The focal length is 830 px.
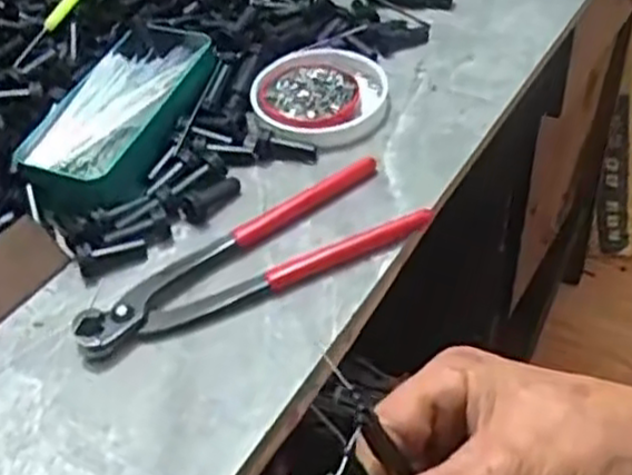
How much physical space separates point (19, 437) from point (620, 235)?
1.329 meters

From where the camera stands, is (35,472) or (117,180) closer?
(35,472)

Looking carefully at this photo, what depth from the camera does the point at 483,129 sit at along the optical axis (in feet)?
1.757

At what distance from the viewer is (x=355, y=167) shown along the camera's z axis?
50.0 centimetres

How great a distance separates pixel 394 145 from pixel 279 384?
19.0cm

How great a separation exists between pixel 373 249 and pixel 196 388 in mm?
125

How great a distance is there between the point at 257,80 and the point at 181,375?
23.9cm

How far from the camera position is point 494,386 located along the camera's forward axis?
305mm

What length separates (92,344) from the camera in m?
0.417

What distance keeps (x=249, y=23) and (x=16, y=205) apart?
22.5cm

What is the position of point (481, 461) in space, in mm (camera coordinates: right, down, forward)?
(57, 77, 287)

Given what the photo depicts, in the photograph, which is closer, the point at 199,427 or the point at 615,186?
the point at 199,427

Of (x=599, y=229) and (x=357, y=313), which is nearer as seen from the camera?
(x=357, y=313)

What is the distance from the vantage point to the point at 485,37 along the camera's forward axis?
2.034 ft

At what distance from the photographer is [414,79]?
1.940 feet

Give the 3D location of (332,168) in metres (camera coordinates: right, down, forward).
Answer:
(0.010, -0.044, 0.526)

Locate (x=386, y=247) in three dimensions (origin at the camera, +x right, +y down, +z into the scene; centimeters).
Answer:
(4.0, 0.6, 46.3)

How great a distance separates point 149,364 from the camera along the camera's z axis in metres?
0.420

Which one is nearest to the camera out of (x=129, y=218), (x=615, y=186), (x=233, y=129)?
(x=129, y=218)

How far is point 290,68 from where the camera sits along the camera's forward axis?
57.6cm

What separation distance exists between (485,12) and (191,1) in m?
0.229

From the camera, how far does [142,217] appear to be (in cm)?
47.7

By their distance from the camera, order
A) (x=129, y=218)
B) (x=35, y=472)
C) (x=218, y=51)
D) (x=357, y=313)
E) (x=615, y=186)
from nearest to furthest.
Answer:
(x=35, y=472), (x=357, y=313), (x=129, y=218), (x=218, y=51), (x=615, y=186)
